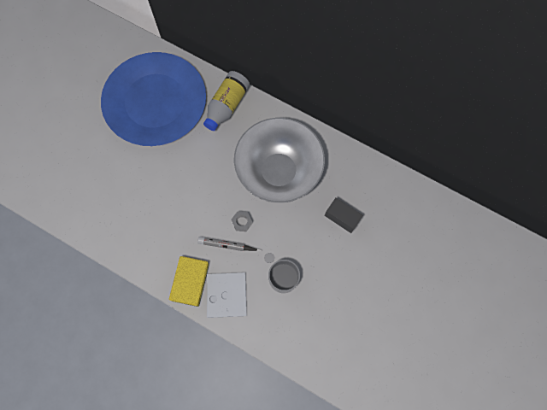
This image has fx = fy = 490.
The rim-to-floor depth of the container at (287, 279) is 3.8 cm.
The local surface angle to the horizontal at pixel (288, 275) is 0 degrees.
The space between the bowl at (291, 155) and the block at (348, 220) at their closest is 5.1 cm.
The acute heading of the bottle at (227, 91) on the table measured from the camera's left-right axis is 62 degrees.
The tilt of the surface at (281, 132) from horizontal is 55 degrees.
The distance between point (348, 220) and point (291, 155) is 19.9 cm.
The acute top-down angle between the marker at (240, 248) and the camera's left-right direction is 10 degrees.
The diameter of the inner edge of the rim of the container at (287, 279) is 5.9 cm.
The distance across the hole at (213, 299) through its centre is 1.6 cm.
